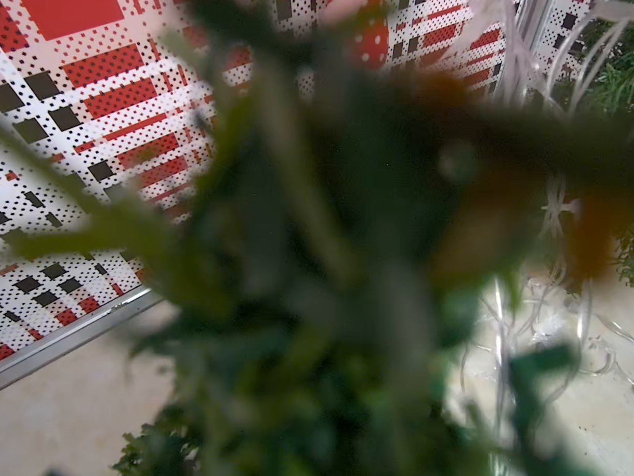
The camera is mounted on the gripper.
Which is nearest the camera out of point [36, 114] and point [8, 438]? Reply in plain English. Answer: When point [36, 114] and point [8, 438] are compared by distance to the camera, the closer is point [36, 114].
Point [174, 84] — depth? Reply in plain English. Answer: The distance from the camera to point [174, 84] is 39.8 cm.
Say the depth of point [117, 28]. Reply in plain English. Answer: The camera is separated from point [117, 28] by 33.5 cm.
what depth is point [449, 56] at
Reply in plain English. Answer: From the viewpoint of this photo, point [449, 56] is 60.0 cm away.
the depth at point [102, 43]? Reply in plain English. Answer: Seen from the camera, point [102, 43] lies at a depth of 33.6 cm.
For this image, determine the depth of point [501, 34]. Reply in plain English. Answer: The distance between the lens and point [501, 34] is 62.5 cm.
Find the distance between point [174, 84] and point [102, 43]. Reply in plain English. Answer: The direct distance between point [174, 84] and point [102, 43] works out to 7.6 cm.
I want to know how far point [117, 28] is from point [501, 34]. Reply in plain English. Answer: The real-world distance between point [117, 28] and point [501, 34] is approximately 62.6 cm.
